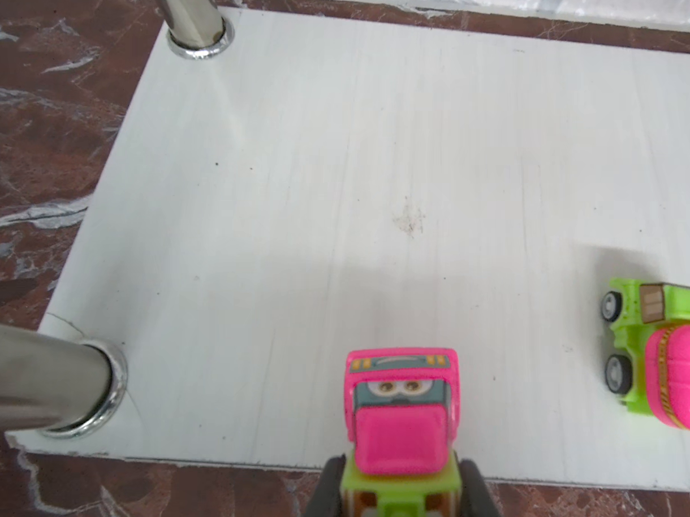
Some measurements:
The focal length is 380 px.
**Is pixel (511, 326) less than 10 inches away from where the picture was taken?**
yep

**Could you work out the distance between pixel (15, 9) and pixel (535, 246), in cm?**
39.8 centimeters

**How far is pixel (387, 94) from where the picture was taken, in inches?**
7.2 inches

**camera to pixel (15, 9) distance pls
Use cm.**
33.0 centimeters

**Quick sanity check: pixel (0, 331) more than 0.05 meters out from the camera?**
yep

